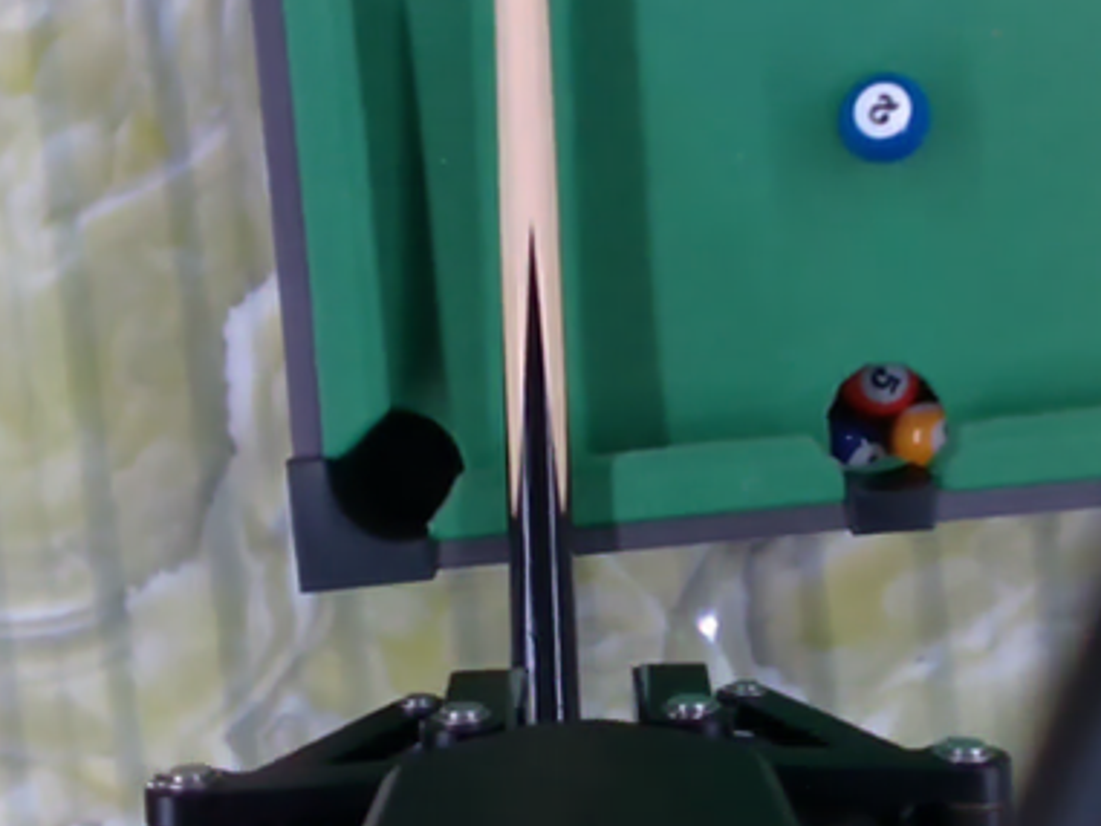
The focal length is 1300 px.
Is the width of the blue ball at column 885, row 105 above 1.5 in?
no
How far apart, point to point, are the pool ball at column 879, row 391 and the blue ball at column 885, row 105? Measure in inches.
approx 3.7 in
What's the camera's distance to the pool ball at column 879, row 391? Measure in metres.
It's 0.402 m away.
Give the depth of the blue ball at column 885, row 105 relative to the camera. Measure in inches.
The camera is 13.9 in from the blue ball at column 885, row 105.
